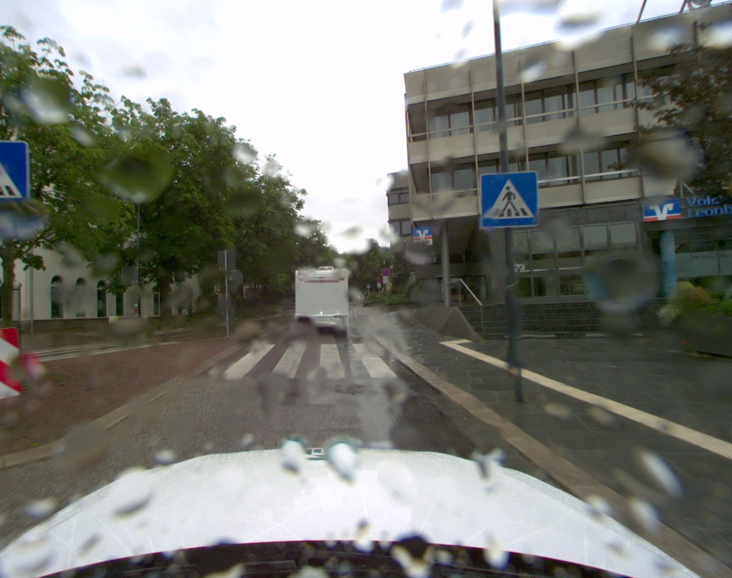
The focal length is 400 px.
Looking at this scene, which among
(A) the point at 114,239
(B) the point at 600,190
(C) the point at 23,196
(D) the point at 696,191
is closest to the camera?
(C) the point at 23,196

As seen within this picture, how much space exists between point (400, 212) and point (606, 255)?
28.5 meters

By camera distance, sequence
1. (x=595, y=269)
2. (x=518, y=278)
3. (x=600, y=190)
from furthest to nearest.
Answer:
1. (x=600, y=190)
2. (x=518, y=278)
3. (x=595, y=269)

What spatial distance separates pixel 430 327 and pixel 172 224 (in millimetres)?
13234

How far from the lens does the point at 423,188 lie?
19.6ft

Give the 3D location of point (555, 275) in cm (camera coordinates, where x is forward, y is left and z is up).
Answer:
(1894, -811, 57)

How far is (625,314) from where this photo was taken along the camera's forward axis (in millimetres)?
12518

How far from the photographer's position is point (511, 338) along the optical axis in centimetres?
1192

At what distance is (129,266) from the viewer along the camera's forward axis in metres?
16.8

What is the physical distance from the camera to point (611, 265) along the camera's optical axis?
59.6ft

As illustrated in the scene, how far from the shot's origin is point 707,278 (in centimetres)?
2243

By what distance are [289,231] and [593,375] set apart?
88.5ft

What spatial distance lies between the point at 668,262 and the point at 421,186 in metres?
16.9

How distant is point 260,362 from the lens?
918 centimetres

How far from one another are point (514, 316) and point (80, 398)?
38.4ft

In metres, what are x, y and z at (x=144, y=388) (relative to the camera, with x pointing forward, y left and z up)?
(6.39, 3.80, -1.67)

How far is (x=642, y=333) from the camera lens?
37.4 ft

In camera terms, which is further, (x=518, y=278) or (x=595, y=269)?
(x=518, y=278)

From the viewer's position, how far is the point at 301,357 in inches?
401

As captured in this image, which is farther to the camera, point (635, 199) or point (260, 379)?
point (635, 199)

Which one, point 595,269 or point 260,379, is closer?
point 260,379

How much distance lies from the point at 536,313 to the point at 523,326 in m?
1.26

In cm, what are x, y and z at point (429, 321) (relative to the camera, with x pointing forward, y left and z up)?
(1728, -248, -136)
